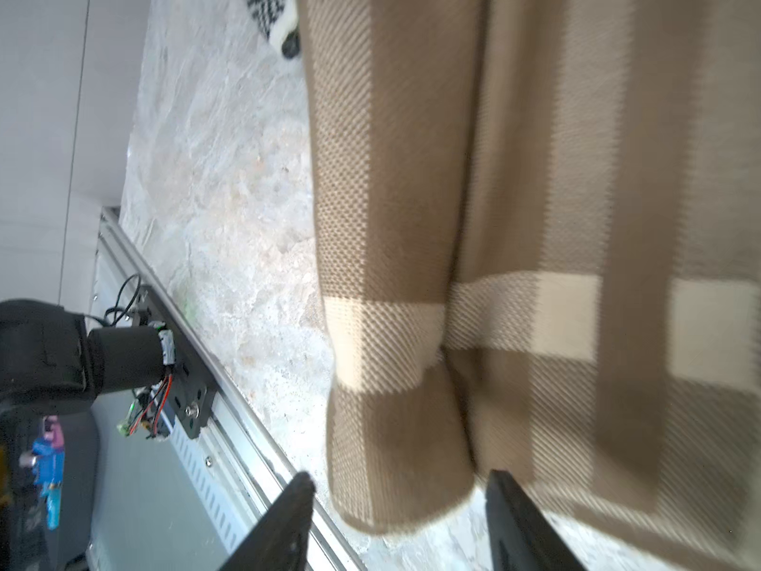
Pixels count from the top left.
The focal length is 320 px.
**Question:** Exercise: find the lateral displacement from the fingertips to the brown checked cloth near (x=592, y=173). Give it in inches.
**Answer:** Right: 2.8 inches

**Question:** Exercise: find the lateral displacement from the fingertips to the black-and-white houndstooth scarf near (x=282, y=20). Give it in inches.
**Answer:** Left: 3.5 inches

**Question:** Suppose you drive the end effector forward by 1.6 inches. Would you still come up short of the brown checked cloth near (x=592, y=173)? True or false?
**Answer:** True

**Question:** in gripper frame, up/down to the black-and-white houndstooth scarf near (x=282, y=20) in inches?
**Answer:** Up: 6.0 inches

